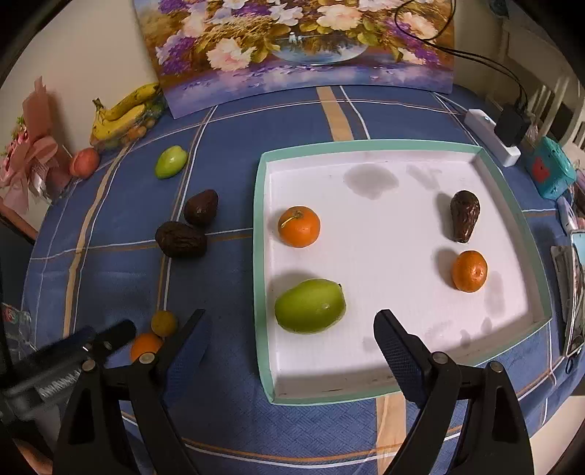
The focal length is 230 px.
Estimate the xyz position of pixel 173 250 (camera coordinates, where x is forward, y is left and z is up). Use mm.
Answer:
(198, 115, 0)

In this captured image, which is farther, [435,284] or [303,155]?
[303,155]

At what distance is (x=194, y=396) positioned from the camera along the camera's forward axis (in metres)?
0.156

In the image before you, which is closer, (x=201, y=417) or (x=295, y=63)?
(x=201, y=417)

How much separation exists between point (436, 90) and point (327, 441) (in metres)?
0.573

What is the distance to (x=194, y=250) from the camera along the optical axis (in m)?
0.203

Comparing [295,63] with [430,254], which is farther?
[295,63]

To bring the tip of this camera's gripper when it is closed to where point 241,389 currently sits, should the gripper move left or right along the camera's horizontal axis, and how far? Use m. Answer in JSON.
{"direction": "left", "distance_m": 0.042}

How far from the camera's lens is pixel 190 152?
0.289 meters

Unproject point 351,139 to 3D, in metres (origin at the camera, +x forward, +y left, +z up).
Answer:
(0.245, -0.074, 0.138)

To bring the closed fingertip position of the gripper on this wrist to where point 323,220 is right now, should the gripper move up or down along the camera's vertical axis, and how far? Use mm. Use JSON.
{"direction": "up", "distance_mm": 65}

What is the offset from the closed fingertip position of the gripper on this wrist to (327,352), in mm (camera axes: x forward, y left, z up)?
(32, -27, -43)

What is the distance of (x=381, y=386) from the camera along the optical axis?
0.458ft

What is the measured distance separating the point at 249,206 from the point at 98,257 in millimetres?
247

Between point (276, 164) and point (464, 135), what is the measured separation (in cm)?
30.7

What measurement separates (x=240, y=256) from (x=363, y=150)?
0.172m

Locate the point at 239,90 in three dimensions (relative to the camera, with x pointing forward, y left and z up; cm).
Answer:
(33.0, 9.7, 29.7)

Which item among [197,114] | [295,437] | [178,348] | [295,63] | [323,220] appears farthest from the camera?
[197,114]

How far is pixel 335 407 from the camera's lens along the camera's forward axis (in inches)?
5.53

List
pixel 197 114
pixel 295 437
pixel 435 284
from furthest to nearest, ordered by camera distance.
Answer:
pixel 197 114
pixel 435 284
pixel 295 437

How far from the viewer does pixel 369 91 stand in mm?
305

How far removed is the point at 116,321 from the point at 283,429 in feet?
0.716

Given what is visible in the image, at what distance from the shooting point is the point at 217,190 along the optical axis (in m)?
0.246

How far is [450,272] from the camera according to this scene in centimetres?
16.8

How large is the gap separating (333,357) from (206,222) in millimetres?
175

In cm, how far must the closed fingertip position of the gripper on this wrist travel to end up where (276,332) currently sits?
5.4

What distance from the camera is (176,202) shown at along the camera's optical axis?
251 mm
